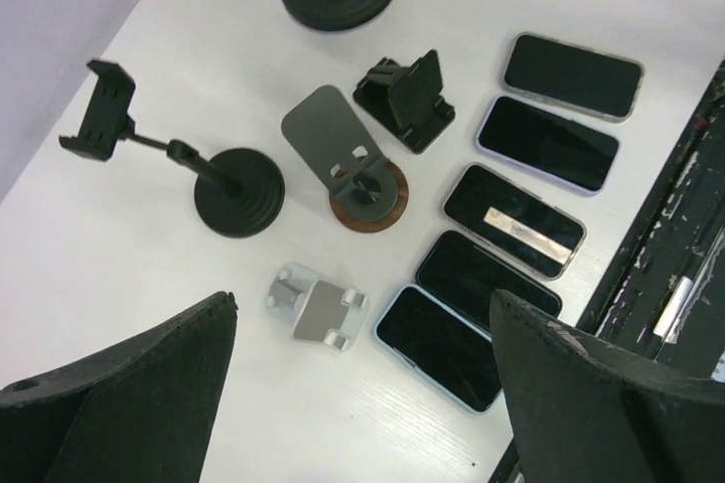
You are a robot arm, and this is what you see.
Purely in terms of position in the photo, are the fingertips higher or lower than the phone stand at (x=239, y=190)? lower
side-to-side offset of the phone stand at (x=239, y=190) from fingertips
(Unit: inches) left: 5.8
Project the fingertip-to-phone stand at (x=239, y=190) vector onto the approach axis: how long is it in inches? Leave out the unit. 11.7
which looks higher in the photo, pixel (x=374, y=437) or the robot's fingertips the robot's fingertips
